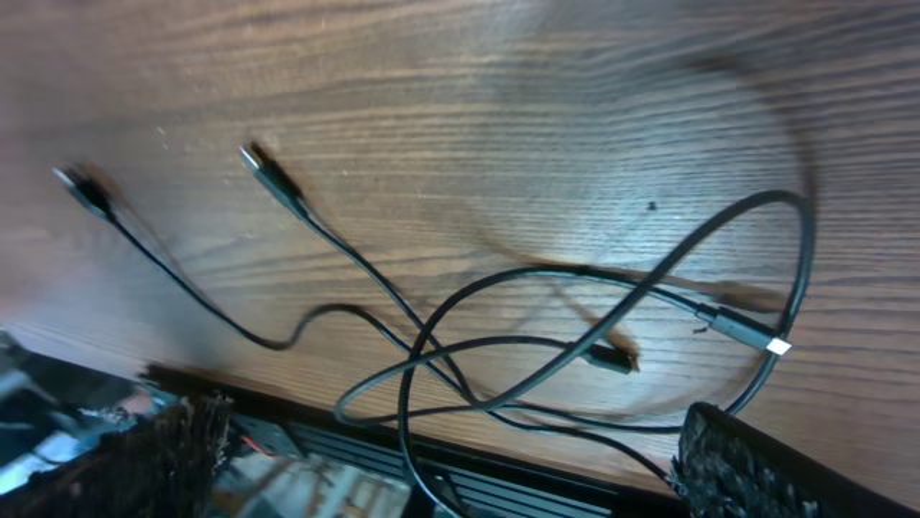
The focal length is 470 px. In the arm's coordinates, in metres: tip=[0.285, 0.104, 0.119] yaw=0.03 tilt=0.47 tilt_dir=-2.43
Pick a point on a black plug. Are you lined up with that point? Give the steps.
Black plug: pixel (84, 187)
Going straight down, the gripper lands at: (577, 147)
Gap right in the image ~ -0.346 m
Gap up in the image ~ -0.098 m
Image right, in the arm's axes = (cos(yaw), sin(yaw)) = (cos(0.03), sin(0.03)) = (1.000, 0.030)
Image up, in the arm's axes = (-sin(yaw), cos(yaw)) = (-0.030, 1.000)
Move = gap right * image right + gap up * image up = -0.346 * (1.000, 0.030) + (-0.098) * (-0.030, 1.000) = (-0.343, -0.108) m
Goal = tip + move = (0.285, 0.104) + (-0.343, -0.108) = (-0.058, -0.004) m
Distance to move = sqrt((-0.343)**2 + (-0.108)**2) = 0.360 m
Lined up (within 0.02 m)? 0.360 >= 0.02, so no
